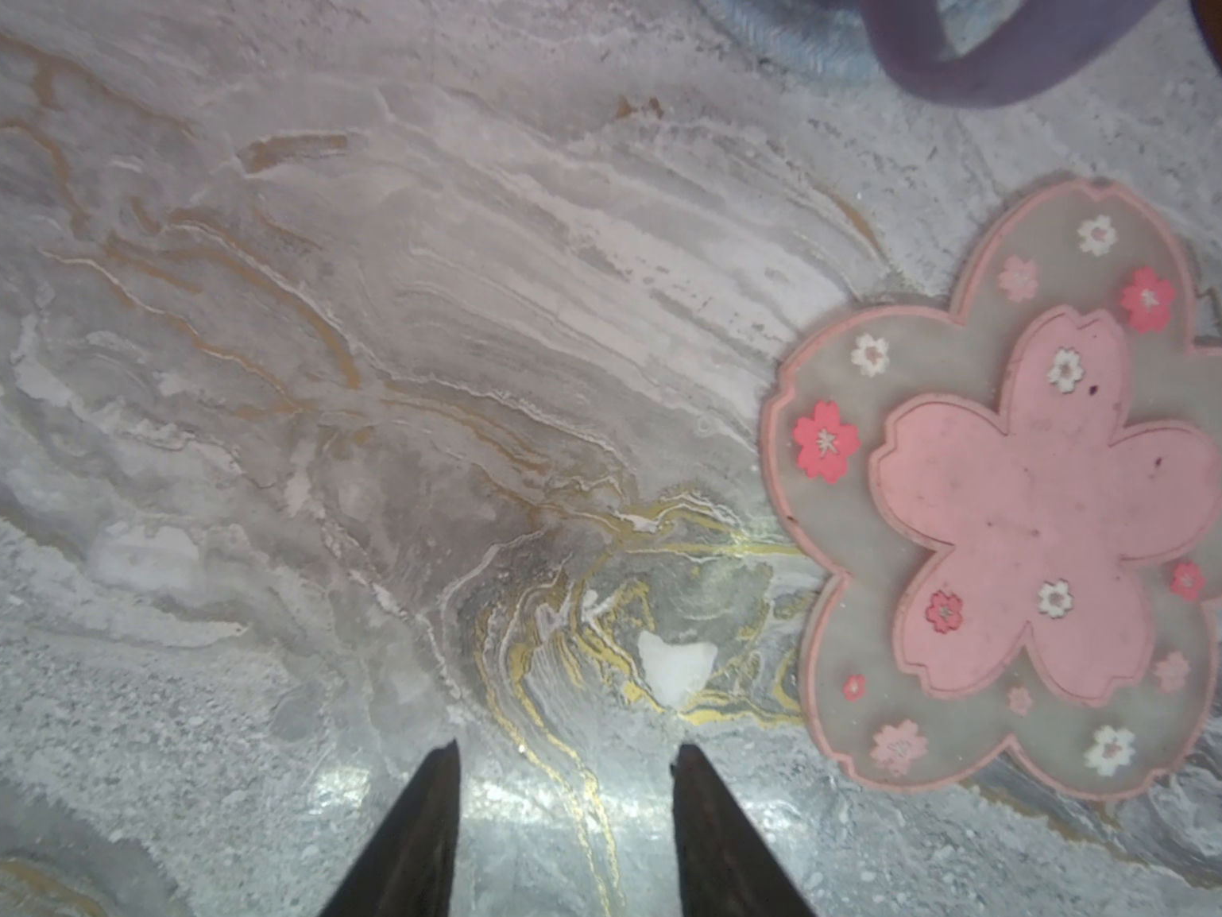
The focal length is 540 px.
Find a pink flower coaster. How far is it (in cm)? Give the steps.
Pixel: (1042, 478)
Endpoints: (890, 306), (1178, 763)
Size in pixels = √((1178 − 890)² + (763 − 306)²) = 540 px
Physical size ≈ 15.0 cm
Distance = focal length × physical size ÷ size in pixels = 540 × 15.0 ÷ 540 = 15.0 cm
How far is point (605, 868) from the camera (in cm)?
14.2
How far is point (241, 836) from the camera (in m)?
0.133
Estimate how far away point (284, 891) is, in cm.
13.5
